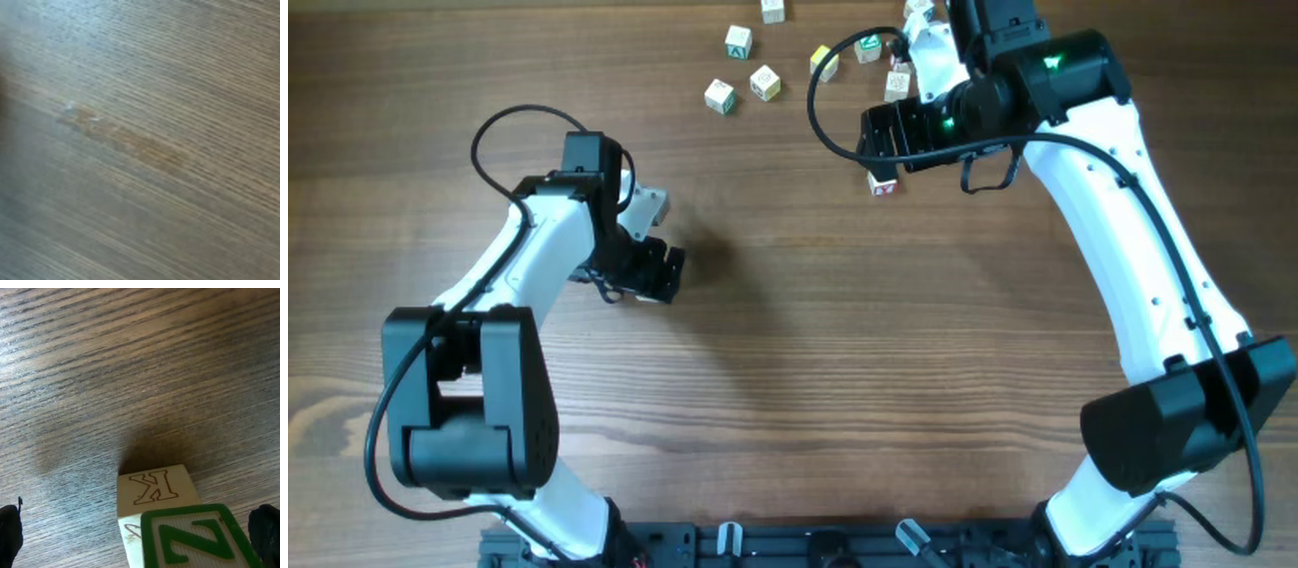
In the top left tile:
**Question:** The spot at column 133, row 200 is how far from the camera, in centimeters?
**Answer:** about 33.8 centimeters

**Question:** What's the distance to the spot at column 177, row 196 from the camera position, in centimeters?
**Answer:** about 32.8 centimeters

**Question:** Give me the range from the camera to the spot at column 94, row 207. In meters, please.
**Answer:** about 0.347 meters

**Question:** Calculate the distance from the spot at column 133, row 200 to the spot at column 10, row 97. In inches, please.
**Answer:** about 4.4 inches

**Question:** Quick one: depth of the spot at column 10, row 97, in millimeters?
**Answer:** about 365 millimeters

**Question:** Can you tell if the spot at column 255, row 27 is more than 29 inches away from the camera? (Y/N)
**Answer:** N

